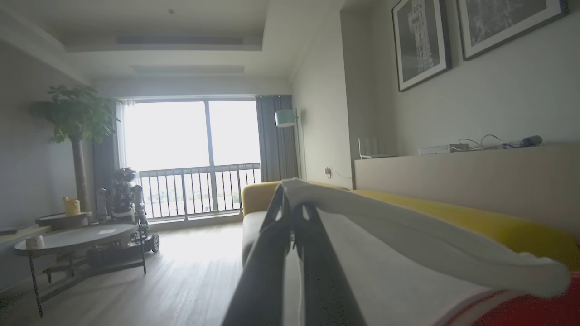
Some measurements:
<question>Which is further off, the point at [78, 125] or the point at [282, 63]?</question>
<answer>The point at [282, 63].</answer>
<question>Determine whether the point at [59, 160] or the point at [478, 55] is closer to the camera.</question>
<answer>The point at [478, 55].</answer>
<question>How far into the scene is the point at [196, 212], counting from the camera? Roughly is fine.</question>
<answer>Around 3.7 meters.</answer>
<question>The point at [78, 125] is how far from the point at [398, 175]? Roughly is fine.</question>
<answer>Around 3.3 meters.</answer>
